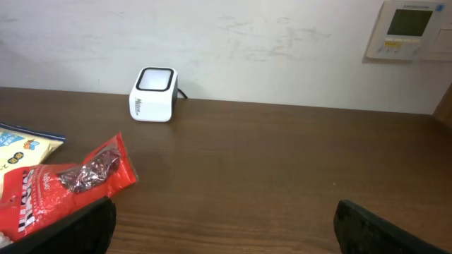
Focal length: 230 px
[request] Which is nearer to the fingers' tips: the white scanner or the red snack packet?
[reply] The red snack packet — that one's closer.
